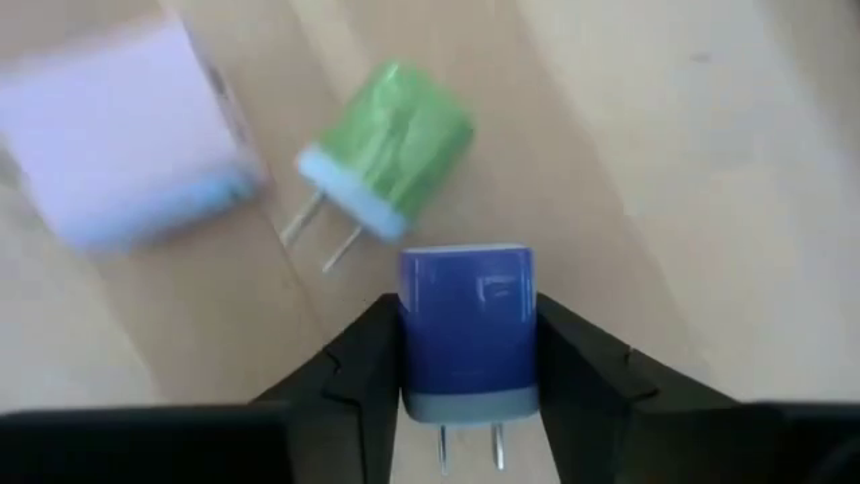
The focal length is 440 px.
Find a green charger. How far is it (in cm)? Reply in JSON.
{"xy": [390, 135], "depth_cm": 9.8}
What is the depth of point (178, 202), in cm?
10.1
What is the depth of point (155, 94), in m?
0.097
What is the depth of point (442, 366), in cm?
8.6
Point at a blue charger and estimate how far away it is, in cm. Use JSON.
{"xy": [468, 323], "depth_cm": 8.6}
